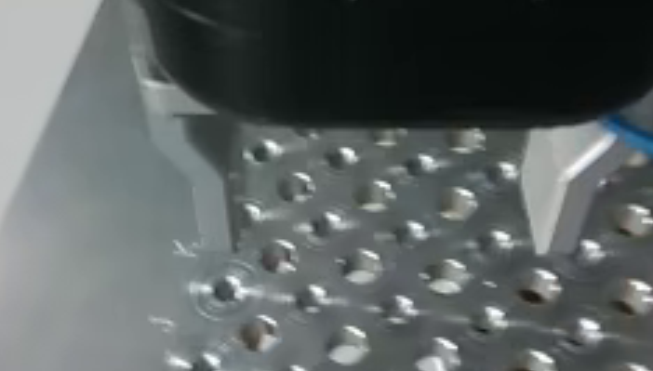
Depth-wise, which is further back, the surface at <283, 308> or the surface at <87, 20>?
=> the surface at <87, 20>
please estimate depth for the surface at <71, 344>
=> 19.4 cm
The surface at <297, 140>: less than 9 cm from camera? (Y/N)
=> N
